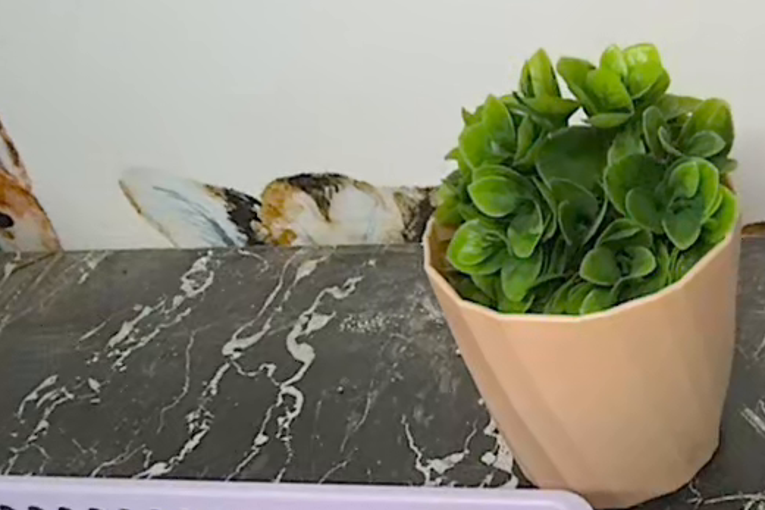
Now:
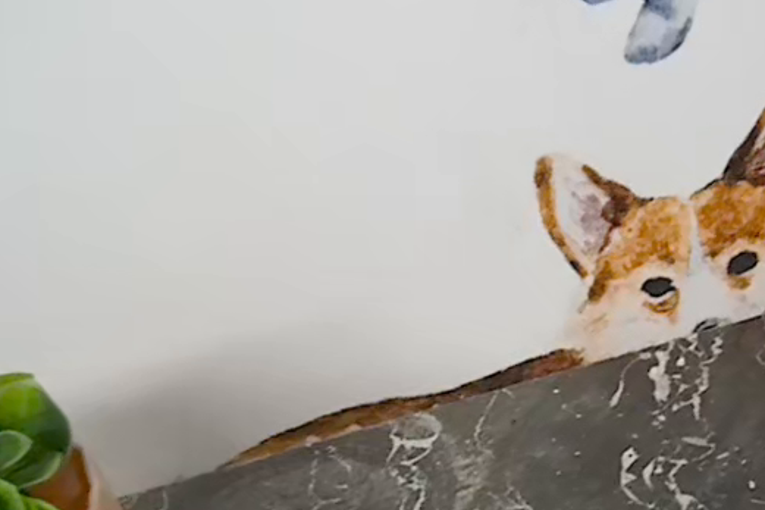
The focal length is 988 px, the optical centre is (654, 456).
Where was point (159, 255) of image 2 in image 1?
[733, 44]
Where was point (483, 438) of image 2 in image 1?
out of view
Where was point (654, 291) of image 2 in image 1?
out of view
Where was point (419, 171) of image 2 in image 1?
out of view
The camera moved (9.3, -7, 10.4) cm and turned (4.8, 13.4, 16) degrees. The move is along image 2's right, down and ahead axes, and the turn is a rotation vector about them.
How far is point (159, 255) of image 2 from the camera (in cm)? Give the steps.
Match in image 1: (733, 44)
Lens distortion: small, but non-square pixels can throw off triangulation
Estimated depth ≈ 47.6 cm
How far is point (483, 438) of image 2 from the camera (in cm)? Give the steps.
Match in image 1: out of view, so can't triangulate
Estimated depth ≈ 49.5 cm
